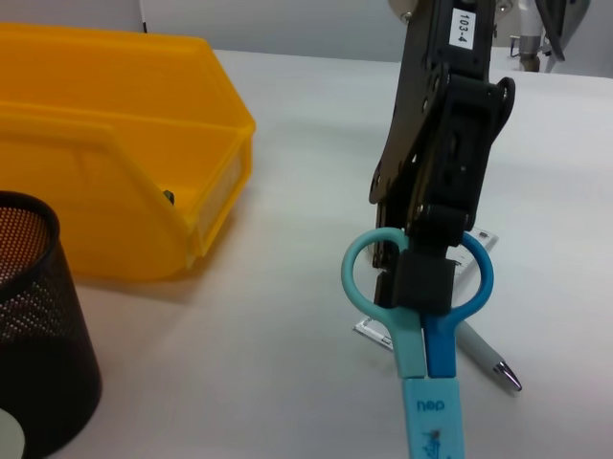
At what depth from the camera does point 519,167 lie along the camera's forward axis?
0.508 meters

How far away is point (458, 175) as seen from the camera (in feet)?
0.732

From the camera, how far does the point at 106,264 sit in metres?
0.372

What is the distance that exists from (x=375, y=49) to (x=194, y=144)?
449 mm

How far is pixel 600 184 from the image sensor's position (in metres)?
0.489

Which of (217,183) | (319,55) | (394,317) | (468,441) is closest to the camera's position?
(394,317)

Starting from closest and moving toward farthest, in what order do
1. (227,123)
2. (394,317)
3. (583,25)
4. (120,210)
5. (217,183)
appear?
(394,317), (120,210), (217,183), (227,123), (583,25)

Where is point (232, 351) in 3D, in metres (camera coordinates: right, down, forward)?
(-0.039, 0.069, 0.336)

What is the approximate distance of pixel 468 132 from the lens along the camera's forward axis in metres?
0.226

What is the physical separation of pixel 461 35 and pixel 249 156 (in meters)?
0.218

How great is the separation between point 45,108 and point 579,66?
1.828 m

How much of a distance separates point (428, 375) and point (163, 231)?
0.186m

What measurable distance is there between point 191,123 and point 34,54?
0.403 ft

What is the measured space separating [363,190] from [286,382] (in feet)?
0.676

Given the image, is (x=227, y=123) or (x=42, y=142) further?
(x=227, y=123)

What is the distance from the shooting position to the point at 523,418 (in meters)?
0.302

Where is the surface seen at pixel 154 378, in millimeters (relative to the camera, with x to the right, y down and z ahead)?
(-79, 80, 320)

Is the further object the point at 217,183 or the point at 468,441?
the point at 217,183

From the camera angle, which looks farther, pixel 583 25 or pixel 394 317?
pixel 583 25

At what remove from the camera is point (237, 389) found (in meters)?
0.314

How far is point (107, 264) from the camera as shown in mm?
372

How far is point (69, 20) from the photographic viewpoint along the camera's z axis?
60.3cm

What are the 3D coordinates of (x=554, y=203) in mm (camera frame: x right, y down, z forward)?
(200, -23, 464)
